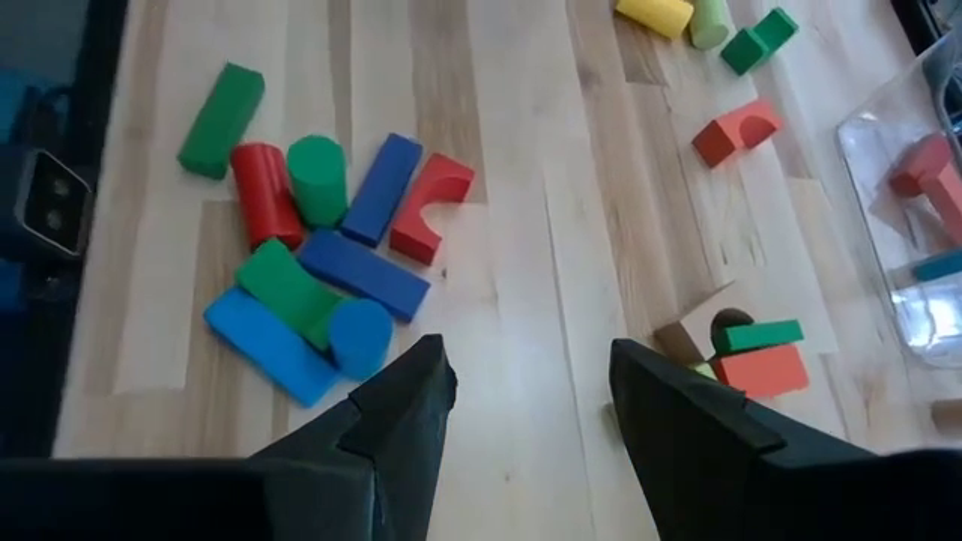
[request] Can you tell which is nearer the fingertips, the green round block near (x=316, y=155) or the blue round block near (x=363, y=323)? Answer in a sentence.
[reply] The answer is the blue round block.
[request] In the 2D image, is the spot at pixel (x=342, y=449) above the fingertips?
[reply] No.
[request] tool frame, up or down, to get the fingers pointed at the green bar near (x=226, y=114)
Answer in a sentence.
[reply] In the end effector's frame, the vertical direction toward the green bar near (x=226, y=114) is up.
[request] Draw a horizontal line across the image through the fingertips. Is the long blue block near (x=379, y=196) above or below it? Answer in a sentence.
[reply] In the image, the long blue block near (x=379, y=196) is above the fingertips.
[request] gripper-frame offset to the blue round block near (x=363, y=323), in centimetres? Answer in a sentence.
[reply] It's 7.0 centimetres left, 4.8 centimetres down and 11.0 centimetres forward in the gripper's frame.
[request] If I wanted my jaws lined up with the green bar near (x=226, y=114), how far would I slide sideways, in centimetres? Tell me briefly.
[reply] About 17.2 centimetres left, I think.
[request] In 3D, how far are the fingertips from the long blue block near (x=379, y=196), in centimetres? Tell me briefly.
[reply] Close to 22.0 centimetres.
